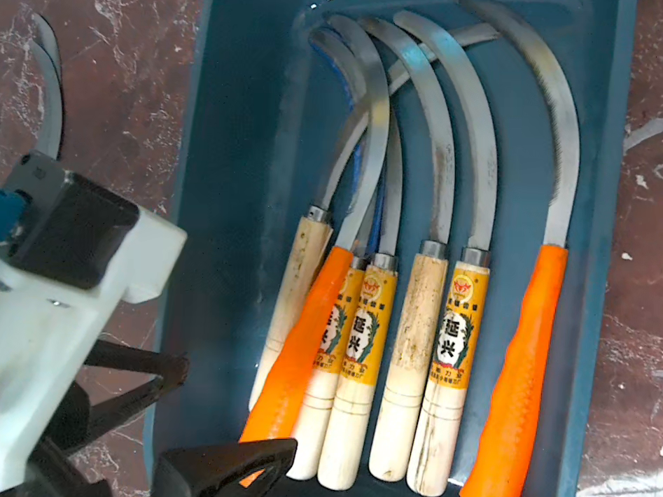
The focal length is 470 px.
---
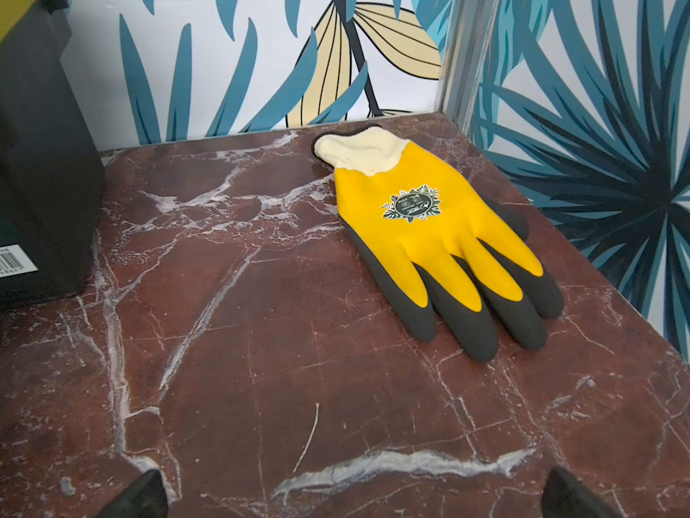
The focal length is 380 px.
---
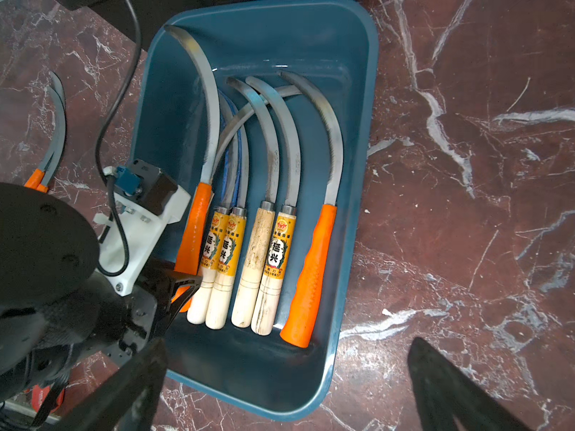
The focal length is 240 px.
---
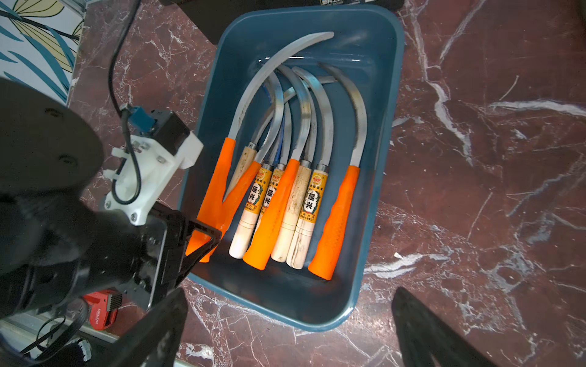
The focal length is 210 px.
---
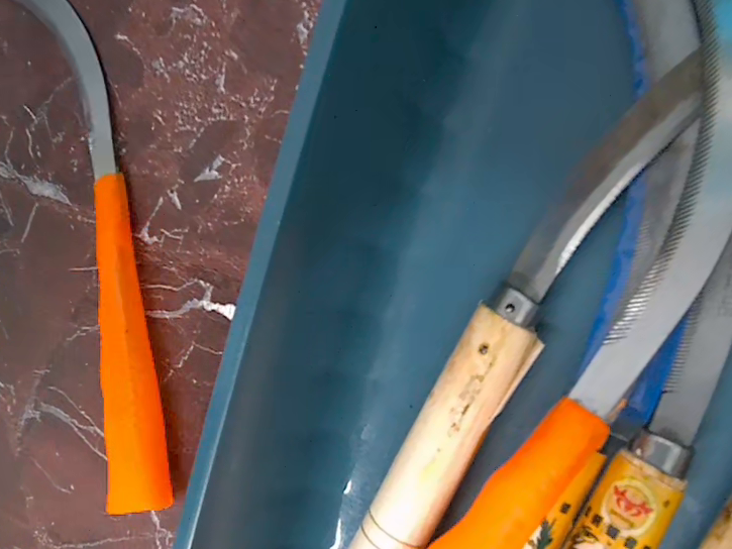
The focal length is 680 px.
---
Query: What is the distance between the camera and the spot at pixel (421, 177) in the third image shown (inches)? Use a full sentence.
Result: In camera coordinates, the spot at pixel (421, 177) in the third image shown has a depth of 10.0 inches.
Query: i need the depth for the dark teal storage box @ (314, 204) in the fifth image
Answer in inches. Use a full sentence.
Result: The dark teal storage box @ (314, 204) in the fifth image has a depth from the camera of 8.2 inches.
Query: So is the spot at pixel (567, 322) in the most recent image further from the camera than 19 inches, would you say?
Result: nope
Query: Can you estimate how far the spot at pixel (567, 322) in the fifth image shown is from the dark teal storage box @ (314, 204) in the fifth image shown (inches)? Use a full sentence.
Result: From the dark teal storage box @ (314, 204) in the fifth image shown to the spot at pixel (567, 322) in the fifth image shown it is 3.5 inches.
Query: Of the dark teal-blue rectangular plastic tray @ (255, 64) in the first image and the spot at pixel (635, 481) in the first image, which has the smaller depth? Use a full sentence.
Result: The nearer to the camera, of the dark teal-blue rectangular plastic tray @ (255, 64) in the first image and the spot at pixel (635, 481) in the first image, is the spot at pixel (635, 481) in the first image.
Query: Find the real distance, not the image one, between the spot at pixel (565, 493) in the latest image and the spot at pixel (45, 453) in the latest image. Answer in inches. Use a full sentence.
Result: The spot at pixel (565, 493) in the latest image and the spot at pixel (45, 453) in the latest image sit about 10.3 inches from each other.
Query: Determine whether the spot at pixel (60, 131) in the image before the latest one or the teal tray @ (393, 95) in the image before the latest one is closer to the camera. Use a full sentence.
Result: Out of the spot at pixel (60, 131) in the image before the latest one and the teal tray @ (393, 95) in the image before the latest one, closest to the camera is the spot at pixel (60, 131) in the image before the latest one.
